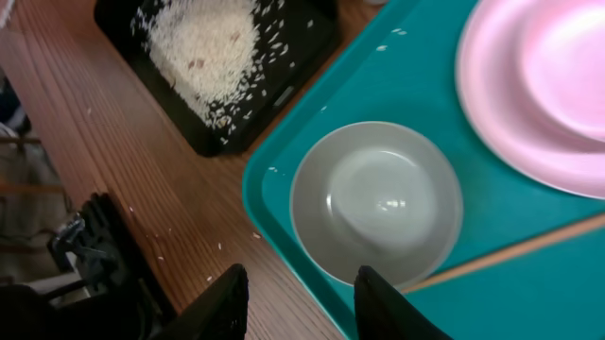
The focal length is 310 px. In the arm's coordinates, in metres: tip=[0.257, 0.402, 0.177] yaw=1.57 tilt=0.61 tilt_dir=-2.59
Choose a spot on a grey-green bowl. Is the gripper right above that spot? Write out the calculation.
Grey-green bowl: at (376, 204)
Spot straight below the gripper: (372, 226)
Gap right in the image ≈ 0.004 m
Gap up in the image ≈ 0.019 m
Image right, in the arm's axes = (cos(yaw), sin(yaw)) = (cos(1.57), sin(1.57)) = (0.001, 1.000)
Image up, in the arm's axes = (-sin(yaw), cos(yaw)) = (-1.000, 0.001)
Move = gap right × image right + gap up × image up = 0.004 × (0.001, 1.000) + 0.019 × (-1.000, 0.001) = (-0.019, 0.004) m
New position = tip + move = (0.257, 0.402) + (-0.019, 0.004) = (0.238, 0.406) m
Length of the move = √((-0.019)² + 0.004²) = 0.019 m
Lined up (within 0.02 m)? 0.019 < 0.02, so yes
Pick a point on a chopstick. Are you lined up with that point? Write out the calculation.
Chopstick: at (529, 243)
Spot straight below the gripper: (372, 226)
Gap right in the image ≈ 0.112 m
Gap up in the image ≈ -0.008 m
Image right, in the arm's axes = (cos(yaw), sin(yaw)) = (cos(1.57), sin(1.57)) = (0.001, 1.000)
Image up, in the arm's axes = (-sin(yaw), cos(yaw)) = (-1.000, 0.001)
Move = gap right × image right + gap up × image up = 0.112 × (0.001, 1.000) + (-0.008) × (-1.000, 0.001) = (0.008, 0.112) m
New position = tip + move = (0.257, 0.402) + (0.008, 0.112) = (0.265, 0.514) m
Length of the move = √(0.008² + 0.112²) = 0.112 m
Lined up (within 0.02 m)? 0.112 ≥ 0.02, so no
